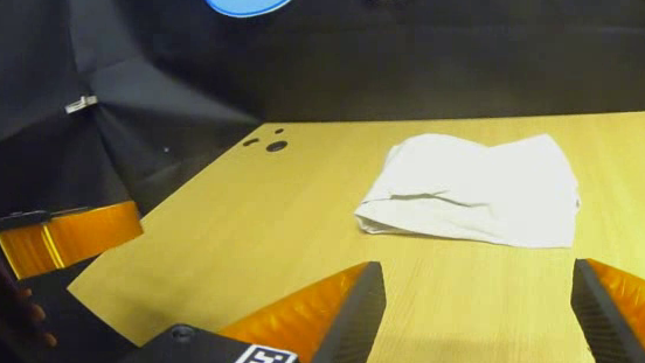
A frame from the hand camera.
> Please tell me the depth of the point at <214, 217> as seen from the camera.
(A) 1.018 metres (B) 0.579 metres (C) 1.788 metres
B
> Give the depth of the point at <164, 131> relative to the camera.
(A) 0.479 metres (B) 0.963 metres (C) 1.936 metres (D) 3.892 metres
B
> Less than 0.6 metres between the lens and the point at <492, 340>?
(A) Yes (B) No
A
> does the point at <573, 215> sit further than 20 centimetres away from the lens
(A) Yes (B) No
A
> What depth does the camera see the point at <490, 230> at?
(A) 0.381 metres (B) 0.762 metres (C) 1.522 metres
A
